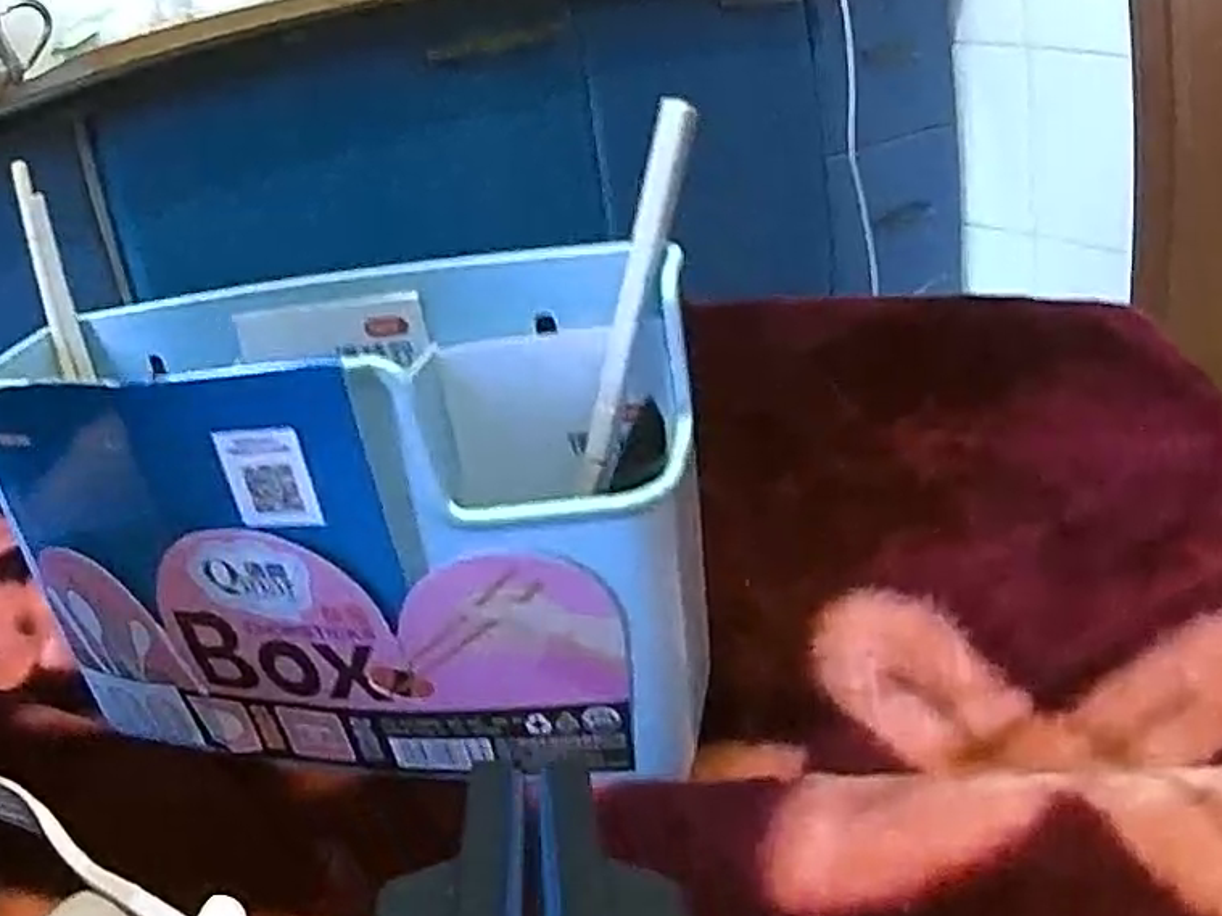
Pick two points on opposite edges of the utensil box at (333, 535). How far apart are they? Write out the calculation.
True span ≈ 12.8 cm
Edges: (314, 277), (351, 764)
Span in the image = sqrt((351 - 314)^2 + (764 - 277)^2) = 488 px
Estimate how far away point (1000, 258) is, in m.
1.375
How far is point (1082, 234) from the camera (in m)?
1.243
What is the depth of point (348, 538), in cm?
20.8
